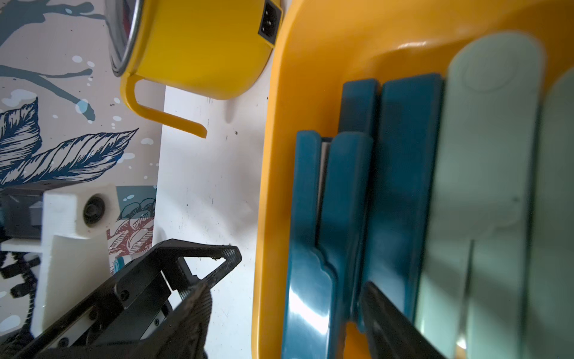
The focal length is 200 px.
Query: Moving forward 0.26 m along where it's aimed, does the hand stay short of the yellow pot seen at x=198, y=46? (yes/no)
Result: No.
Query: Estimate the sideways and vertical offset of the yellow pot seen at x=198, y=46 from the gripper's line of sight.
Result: Correction is 0.077 m to the left and 0.104 m up.
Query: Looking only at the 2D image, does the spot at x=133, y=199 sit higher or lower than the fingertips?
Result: The spot at x=133, y=199 is higher in the 2D image.
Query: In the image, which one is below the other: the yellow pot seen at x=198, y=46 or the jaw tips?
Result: In the image, the jaw tips are below the yellow pot seen at x=198, y=46.
